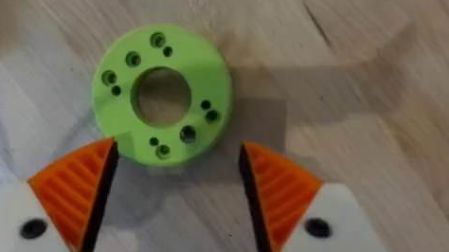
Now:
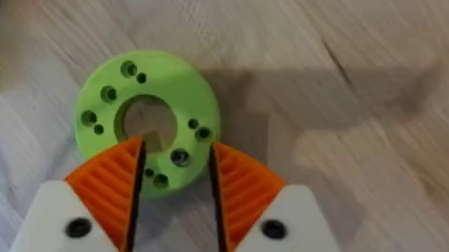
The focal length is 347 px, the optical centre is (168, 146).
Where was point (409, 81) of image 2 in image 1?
[385, 42]
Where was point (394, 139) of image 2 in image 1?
[371, 98]
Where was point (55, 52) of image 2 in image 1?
[50, 17]
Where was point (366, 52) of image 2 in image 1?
[344, 15]
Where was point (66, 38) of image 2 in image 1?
[61, 3]
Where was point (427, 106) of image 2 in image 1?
[401, 66]
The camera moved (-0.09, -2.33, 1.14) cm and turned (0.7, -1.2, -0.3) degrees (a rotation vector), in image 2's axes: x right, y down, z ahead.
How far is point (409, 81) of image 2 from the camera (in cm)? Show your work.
Match in image 1: (385, 42)
Lens distortion: small
Without the rotation = (385, 42) rotated by (-0.7, 1.2, 0.3) degrees = (395, 46)
Parallax in y = 46 - 81 = -35 px
Pixels from centre = 46 - 146 = -100 px
Depth = (focal length * move down - pixels from centre * move ahead) / parallax = (347 * (-2.33) - (-100) * 1.14) / (-35) = (-808.51 - (-114)) / (-35) = -694.51 / (-35) = 19.8 cm
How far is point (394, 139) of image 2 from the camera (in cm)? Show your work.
Match in image 1: (371, 98)
Lens distortion: small
Without the rotation = (371, 98) rotated by (-0.7, 1.2, 0.3) degrees = (381, 103)
Parallax in y = 103 - 139 = -36 px
Pixels from centre = 103 - 146 = -43 px
Depth = (focal length * move down - pixels from centre * move ahead) / parallax = (347 * (-2.33) - (-43) * 1.14) / (-36) = (-808.51 - (-49.02)) / (-36) = -759.49 / (-36) = 21.1 cm
